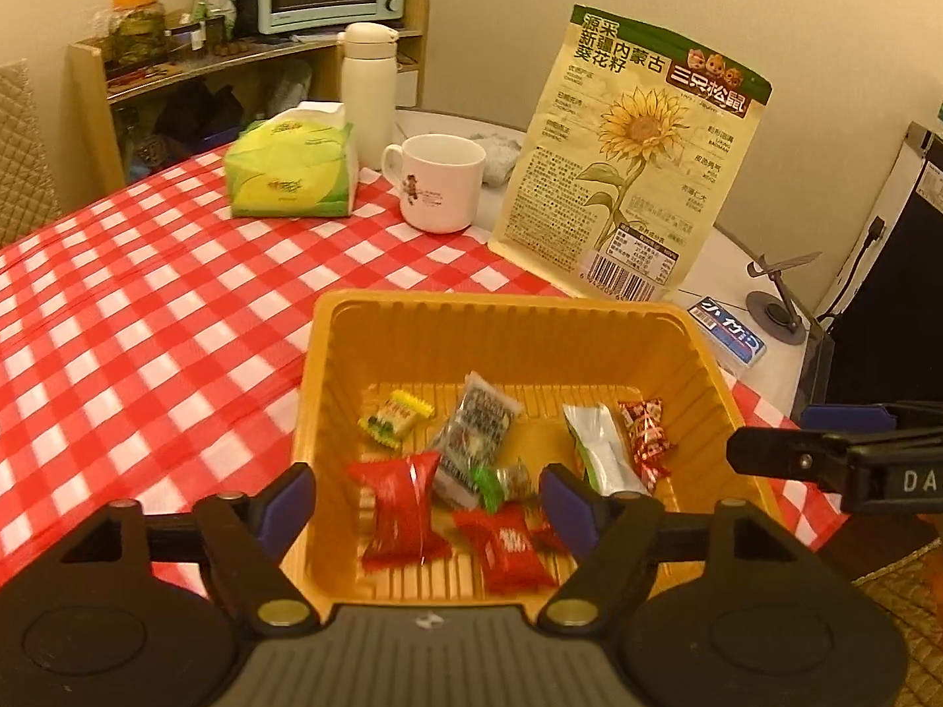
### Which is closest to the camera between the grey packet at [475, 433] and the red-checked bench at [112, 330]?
the grey packet

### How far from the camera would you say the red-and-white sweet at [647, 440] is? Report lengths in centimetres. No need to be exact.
32 centimetres

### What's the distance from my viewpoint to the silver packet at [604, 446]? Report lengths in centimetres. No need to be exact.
31 centimetres

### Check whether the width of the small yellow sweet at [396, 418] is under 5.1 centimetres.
yes

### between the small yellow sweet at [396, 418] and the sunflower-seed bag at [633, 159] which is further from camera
the sunflower-seed bag

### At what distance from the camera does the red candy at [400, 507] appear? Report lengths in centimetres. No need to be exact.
25 centimetres

